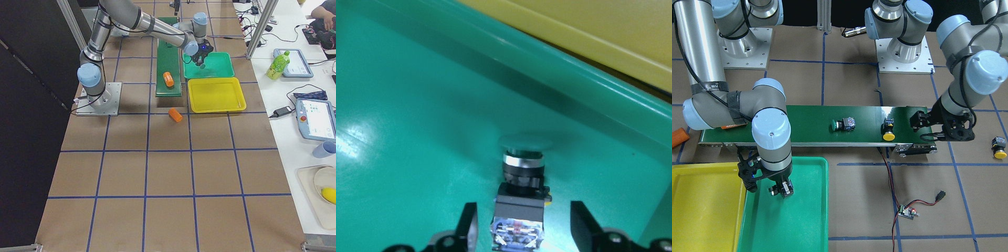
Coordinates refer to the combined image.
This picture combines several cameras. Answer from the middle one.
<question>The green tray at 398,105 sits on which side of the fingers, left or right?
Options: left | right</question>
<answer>left</answer>
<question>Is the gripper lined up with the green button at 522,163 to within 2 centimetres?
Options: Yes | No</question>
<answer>No</answer>
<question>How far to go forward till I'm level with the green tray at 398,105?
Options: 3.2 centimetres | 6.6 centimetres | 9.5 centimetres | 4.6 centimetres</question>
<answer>4.6 centimetres</answer>
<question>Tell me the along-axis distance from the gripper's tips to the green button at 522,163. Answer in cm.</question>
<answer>0.8 centimetres</answer>
